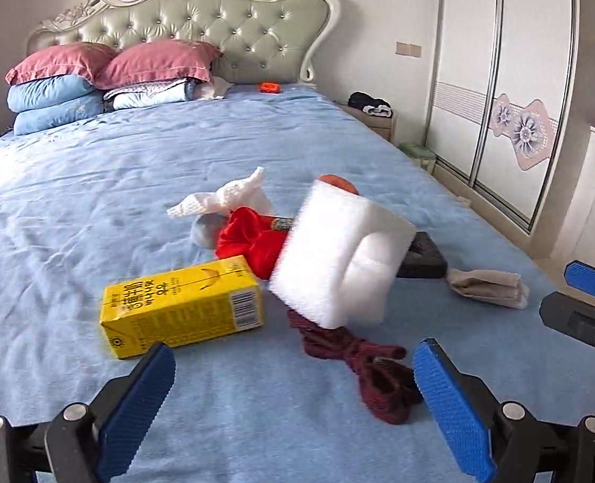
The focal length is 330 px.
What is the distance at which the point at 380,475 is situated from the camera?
144 millimetres

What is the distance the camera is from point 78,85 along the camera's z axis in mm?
1223

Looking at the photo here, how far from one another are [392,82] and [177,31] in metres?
1.47

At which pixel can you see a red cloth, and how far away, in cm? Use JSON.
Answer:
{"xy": [252, 239], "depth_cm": 28.7}

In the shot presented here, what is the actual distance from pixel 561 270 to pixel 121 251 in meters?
1.84

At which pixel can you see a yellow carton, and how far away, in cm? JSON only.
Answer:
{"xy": [181, 308], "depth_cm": 21.4}

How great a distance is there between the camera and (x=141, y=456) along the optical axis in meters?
0.15

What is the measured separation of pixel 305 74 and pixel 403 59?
743 millimetres

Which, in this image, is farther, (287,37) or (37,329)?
(287,37)

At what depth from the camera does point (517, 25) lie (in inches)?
44.80

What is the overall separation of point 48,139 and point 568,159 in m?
2.22

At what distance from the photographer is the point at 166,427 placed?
6.62 inches

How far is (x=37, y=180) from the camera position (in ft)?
1.83

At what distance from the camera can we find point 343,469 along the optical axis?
149 millimetres

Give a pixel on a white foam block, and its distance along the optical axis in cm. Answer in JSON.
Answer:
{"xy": [341, 255], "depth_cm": 18.9}

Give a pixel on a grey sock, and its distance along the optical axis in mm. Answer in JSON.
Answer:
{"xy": [487, 287], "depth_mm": 274}

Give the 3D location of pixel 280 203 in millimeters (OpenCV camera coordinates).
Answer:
(-23, -52, 448)

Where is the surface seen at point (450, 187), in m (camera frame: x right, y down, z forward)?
(1.006, -0.366, 1.970)

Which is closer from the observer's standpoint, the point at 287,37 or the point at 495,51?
the point at 495,51

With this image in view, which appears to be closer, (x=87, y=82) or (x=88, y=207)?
(x=88, y=207)

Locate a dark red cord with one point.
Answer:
(362, 364)

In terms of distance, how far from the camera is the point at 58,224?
0.39m
